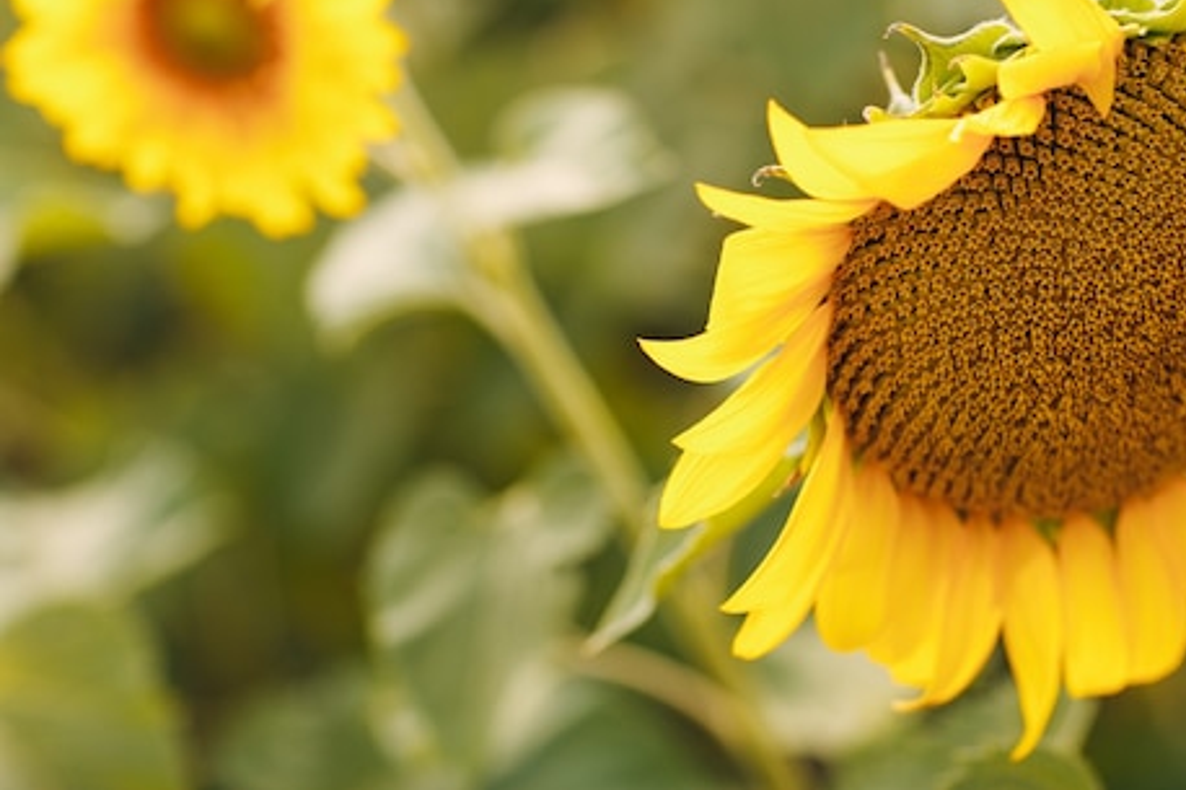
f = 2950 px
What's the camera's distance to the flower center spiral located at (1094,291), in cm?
approximately 62.7 cm
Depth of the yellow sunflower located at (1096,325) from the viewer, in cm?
approximately 63.0 cm
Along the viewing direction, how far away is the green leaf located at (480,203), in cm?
approximately 86.2 cm
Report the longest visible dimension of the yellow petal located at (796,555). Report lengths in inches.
approximately 2.0 in
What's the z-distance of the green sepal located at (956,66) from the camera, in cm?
approximately 59.5 cm
